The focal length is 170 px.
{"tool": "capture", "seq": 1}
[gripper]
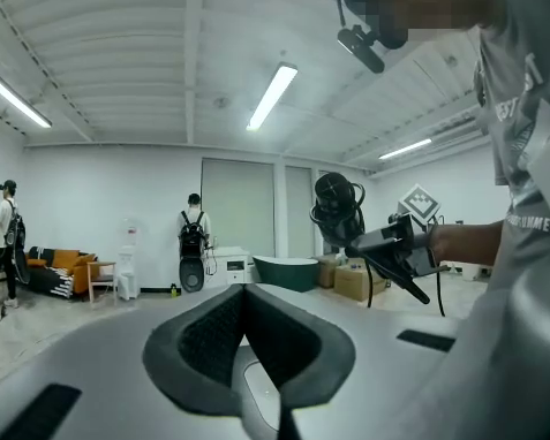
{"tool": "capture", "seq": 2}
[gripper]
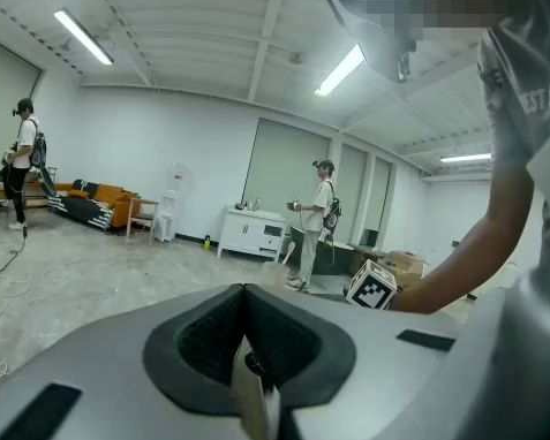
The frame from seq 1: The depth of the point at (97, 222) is 2.1 m.
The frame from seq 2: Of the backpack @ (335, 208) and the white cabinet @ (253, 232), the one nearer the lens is the backpack.
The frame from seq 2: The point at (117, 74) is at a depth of 1.8 m.
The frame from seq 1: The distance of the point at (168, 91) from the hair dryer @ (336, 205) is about 2.5 m.
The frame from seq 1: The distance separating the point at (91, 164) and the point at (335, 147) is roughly 5.3 m.
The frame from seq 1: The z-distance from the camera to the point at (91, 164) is 2.0 m.
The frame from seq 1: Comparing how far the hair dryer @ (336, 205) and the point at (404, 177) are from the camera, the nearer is the hair dryer @ (336, 205).
